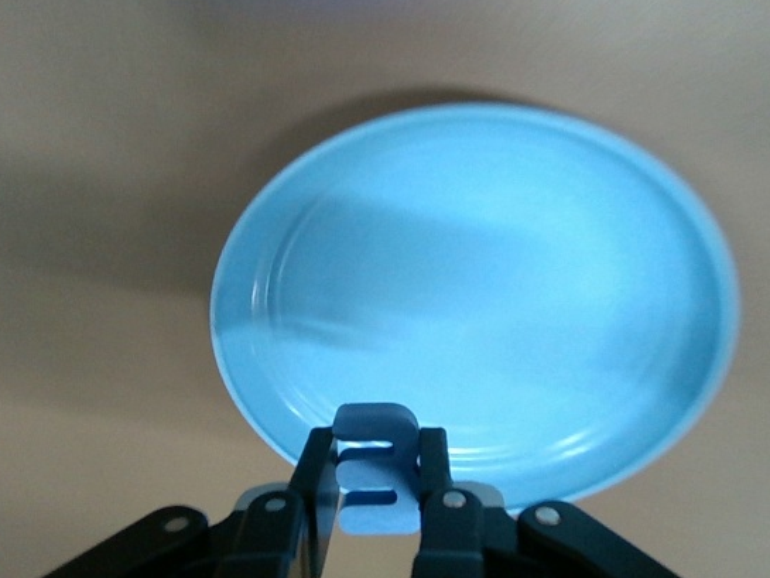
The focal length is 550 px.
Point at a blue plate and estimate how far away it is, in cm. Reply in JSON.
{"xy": [498, 270], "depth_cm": 21.0}
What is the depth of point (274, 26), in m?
0.17
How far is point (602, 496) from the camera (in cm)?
28.3
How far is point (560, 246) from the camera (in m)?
0.20
